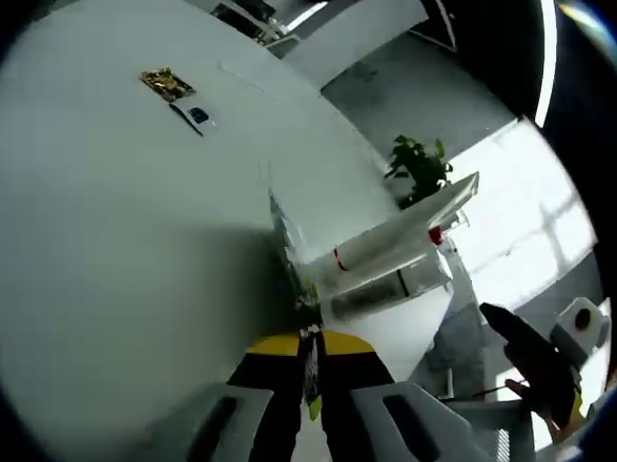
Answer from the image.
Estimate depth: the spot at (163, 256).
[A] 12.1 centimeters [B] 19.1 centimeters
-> A
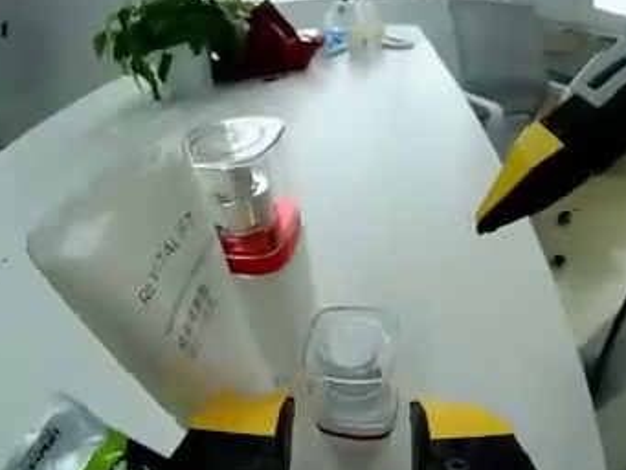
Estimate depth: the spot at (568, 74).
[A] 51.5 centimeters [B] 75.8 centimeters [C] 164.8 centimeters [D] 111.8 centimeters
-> C
